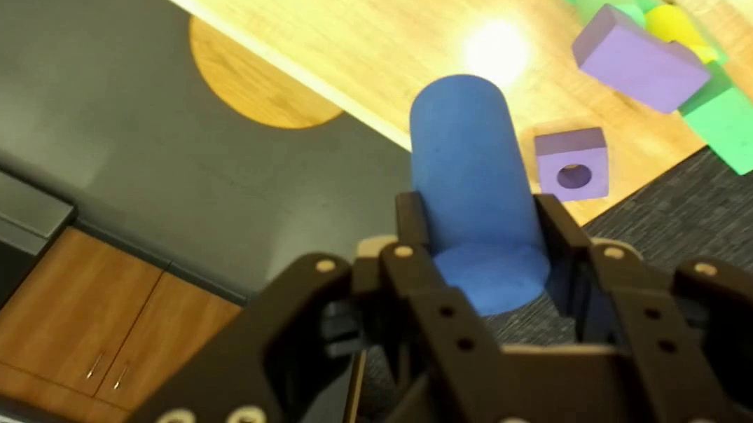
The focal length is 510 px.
Q: Which object, the blue cylinder located at (x=471, y=180) or the green block located at (x=735, y=127), has more distance to the camera?
A: the green block
Q: 4.8cm: is the blue cylinder located at (x=471, y=180) wider than that? True or false?
A: false
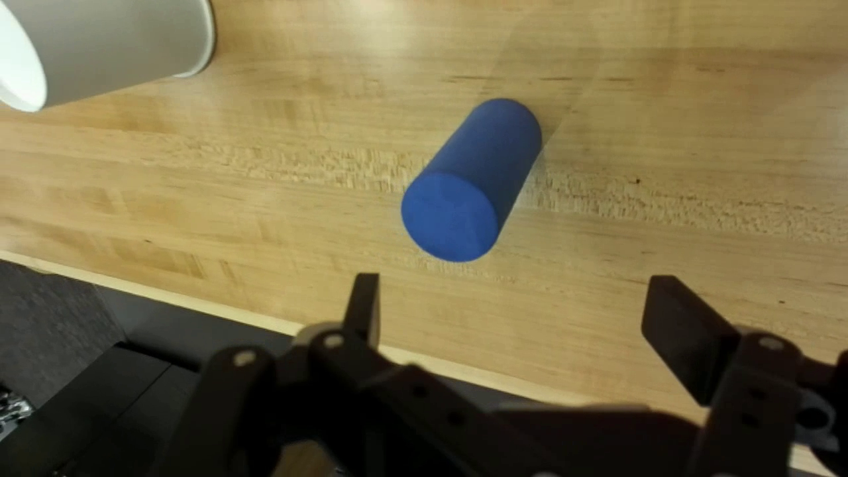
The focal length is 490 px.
Q: Which object, the blue cylinder located at (x=460, y=196) or the white paper cup located at (x=83, y=47), has more distance to the camera?
A: the white paper cup
